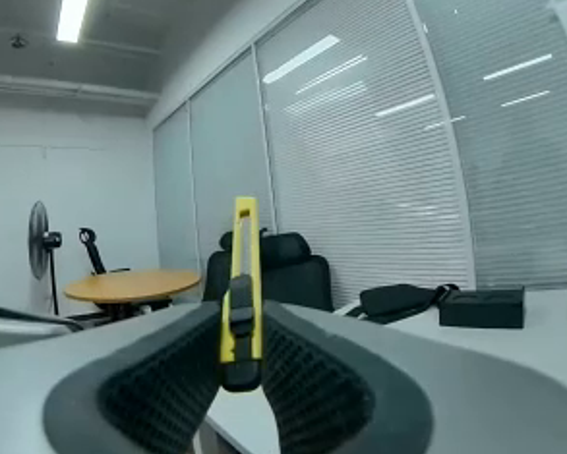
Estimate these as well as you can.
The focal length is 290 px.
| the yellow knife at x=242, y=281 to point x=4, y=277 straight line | 370 cm. |
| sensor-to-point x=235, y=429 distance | 51 cm. |
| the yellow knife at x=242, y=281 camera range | 13 cm. |
